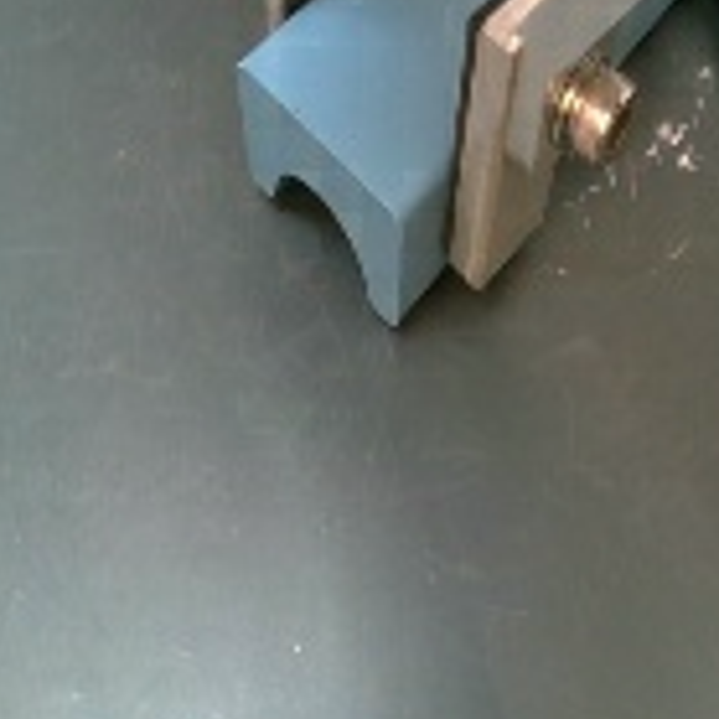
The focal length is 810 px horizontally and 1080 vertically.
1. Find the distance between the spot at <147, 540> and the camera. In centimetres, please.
About 12.7 centimeters
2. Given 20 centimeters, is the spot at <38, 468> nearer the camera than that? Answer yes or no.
Yes
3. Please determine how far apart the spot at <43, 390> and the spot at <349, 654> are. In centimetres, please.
About 6.3 centimeters
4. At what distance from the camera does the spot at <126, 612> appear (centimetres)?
About 12.3 centimeters
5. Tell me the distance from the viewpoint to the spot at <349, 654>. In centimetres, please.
About 11.9 centimeters
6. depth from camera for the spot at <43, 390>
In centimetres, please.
About 13.9 centimeters
